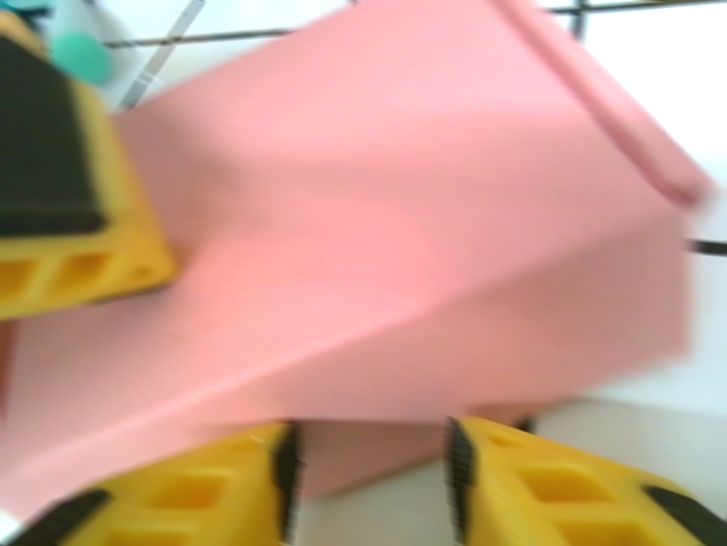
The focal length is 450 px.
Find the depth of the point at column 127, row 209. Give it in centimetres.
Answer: Somewhere near 7.0 cm.
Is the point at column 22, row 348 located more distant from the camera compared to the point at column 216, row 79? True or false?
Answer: false
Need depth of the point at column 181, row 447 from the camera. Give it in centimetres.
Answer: Around 8.8 cm.
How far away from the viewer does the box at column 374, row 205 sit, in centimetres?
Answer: I'd say 9.1 cm.
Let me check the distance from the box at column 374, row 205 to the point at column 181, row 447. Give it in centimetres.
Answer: About 6.1 cm.
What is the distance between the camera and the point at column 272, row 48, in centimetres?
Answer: It's about 12.9 cm away.
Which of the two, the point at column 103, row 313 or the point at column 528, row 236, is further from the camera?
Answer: The point at column 103, row 313, I'd say.
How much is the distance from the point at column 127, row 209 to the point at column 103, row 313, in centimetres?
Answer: 4.3 cm
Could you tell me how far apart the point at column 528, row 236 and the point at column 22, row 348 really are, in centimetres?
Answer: 11.5 cm
